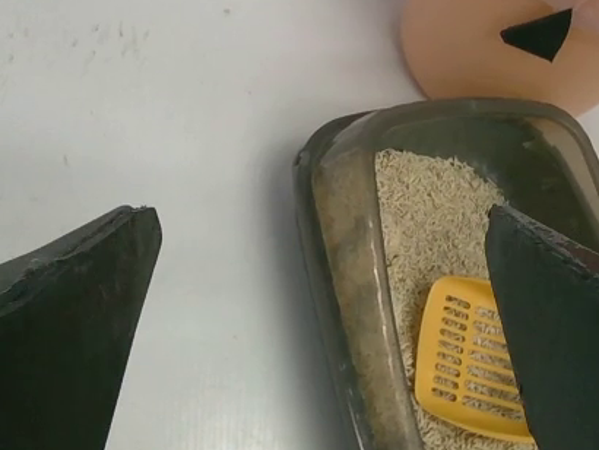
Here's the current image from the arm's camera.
1. Suppose the robot wants the beige litter dead centre in its view. Should it rotate the camera right or left?
[A] right
[B] left
A
2. To reach the beige litter from the image centre, should the gripper move towards or away from the image's left edge?
[A] towards
[B] away from
B
